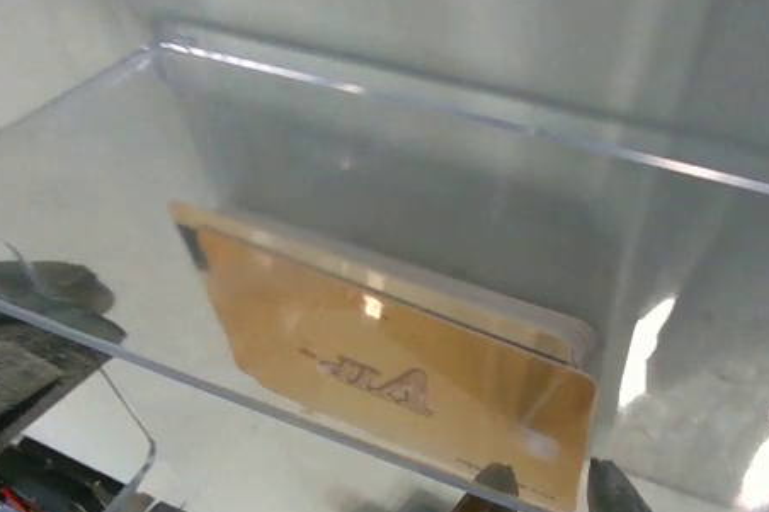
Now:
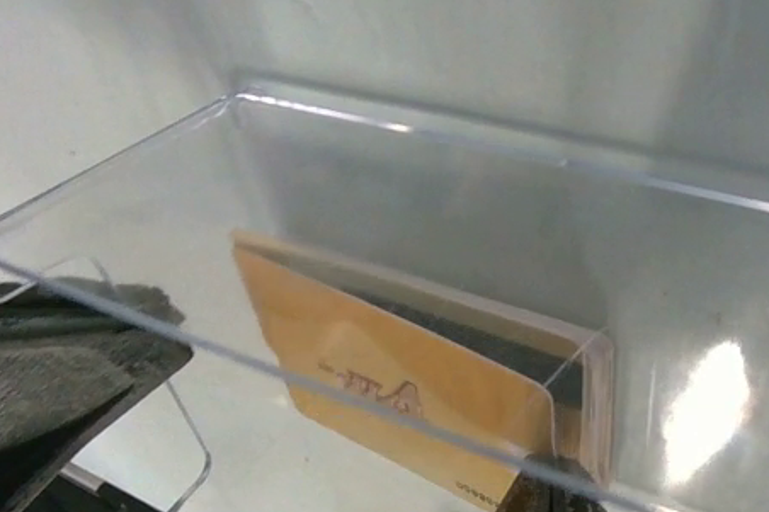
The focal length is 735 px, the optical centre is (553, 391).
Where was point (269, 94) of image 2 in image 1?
[199, 45]
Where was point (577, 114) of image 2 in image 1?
[557, 81]
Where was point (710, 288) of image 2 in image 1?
[700, 269]
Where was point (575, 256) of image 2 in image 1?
[554, 232]
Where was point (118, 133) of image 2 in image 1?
[25, 84]
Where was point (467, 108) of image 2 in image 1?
[430, 69]
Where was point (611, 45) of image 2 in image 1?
[598, 4]
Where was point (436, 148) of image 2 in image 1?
[396, 113]
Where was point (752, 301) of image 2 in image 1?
[746, 284]
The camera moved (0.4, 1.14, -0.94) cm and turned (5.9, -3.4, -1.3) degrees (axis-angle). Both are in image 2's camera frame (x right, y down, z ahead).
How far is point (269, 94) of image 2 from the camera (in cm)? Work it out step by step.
Match in image 1: (199, 45)
Lens distortion: small
Without the rotation = (199, 45) rotated by (-5.9, 3.4, 1.3) degrees = (271, 134)
Shift in y = 134 − 94 = 40 px
Pixels from centre = 134 − 391 = -257 px
Depth = (focal length × move down − pixels from centre × move ahead) ÷ shift = (735 × 1.14 − (-257) × (-0.94)) ÷ 40 = (837.9 − 241.58) ÷ 40 = 596.32 ÷ 40 = 14.9 cm
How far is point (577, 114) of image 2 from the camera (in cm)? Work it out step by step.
Match in image 1: (557, 81)
Lens distortion: small
Without the rotation = (557, 81) rotated by (-5.9, 3.4, 1.3) degrees = (606, 167)
Shift in y = 167 − 114 = 53 px
Pixels from centre = 167 − 391 = -224 px
Depth = (focal length × move down − pixels from centre × move ahead) ÷ shift = (735 × 1.14 − (-224) × (-0.94)) ÷ 53 = (837.9 − 210.56) ÷ 53 = 627.34 ÷ 53 = 11.8 cm
